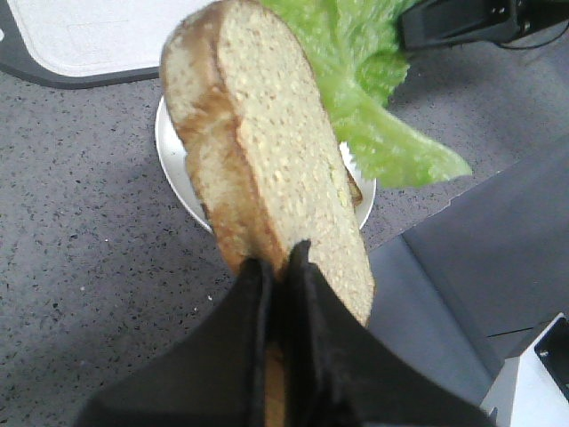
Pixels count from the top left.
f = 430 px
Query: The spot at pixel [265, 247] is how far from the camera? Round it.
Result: 12 cm
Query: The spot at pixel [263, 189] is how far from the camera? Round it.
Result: 12 cm
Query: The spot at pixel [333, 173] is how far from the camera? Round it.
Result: 17 cm
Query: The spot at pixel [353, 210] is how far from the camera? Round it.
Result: 18 cm
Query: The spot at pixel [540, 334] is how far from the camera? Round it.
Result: 54 cm
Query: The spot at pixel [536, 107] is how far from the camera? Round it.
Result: 57 cm
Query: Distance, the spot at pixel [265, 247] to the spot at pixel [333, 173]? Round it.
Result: 6 cm
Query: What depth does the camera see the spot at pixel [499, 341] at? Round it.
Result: 131 cm
